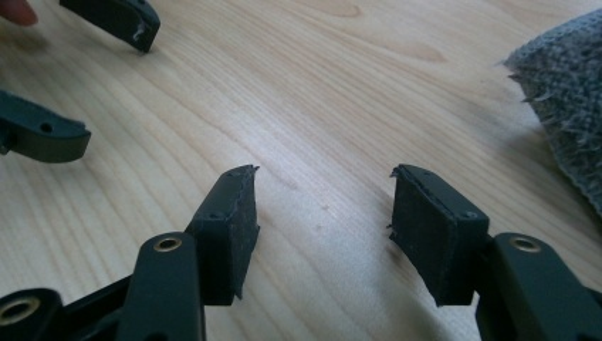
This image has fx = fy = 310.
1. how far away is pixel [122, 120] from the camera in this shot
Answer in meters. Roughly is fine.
About 0.14 meters.
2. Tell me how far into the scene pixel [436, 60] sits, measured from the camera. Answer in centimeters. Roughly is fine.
About 14 centimeters.
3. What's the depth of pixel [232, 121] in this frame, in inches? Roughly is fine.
About 5 inches.
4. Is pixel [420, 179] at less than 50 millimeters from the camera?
No.
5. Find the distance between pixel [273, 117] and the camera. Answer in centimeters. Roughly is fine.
About 13 centimeters.
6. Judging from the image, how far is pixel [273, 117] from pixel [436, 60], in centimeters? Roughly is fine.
About 8 centimeters.
